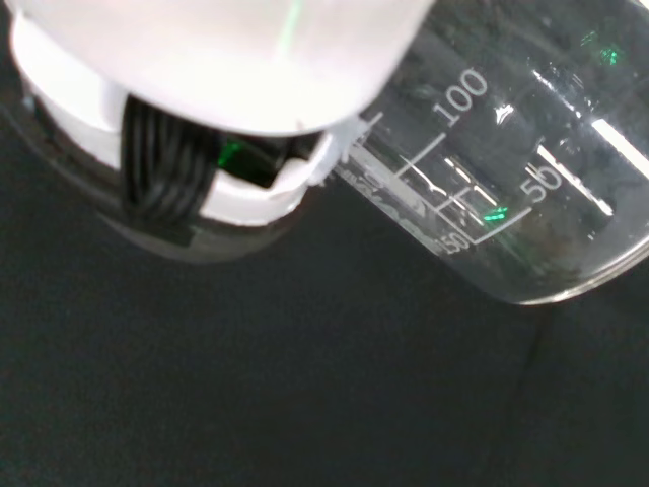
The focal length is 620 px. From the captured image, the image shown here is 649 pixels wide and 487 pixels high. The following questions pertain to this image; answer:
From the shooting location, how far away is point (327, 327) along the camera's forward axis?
25.9cm

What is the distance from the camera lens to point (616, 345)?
12.51 inches

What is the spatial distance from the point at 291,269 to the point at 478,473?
124 millimetres

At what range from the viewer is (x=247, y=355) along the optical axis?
0.801ft

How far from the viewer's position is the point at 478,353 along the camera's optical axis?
0.286 metres

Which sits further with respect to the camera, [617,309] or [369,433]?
[617,309]

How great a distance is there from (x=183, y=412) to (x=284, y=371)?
0.042 metres

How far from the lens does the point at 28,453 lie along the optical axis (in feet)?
0.690

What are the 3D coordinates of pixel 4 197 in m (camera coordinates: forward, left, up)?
(0.219, 0.113, 0.017)

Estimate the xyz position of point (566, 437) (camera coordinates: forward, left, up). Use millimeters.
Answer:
(297, -114, -92)

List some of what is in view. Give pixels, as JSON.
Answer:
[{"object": "handheld beaker", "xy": [508, 172]}]

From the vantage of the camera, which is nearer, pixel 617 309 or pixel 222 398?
pixel 222 398

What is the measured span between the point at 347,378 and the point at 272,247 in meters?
0.064

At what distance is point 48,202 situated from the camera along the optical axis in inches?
8.82

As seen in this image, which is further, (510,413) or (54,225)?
(510,413)

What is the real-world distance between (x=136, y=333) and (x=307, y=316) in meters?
0.068

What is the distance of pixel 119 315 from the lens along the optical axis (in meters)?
0.228

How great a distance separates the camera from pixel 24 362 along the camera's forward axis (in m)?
0.214
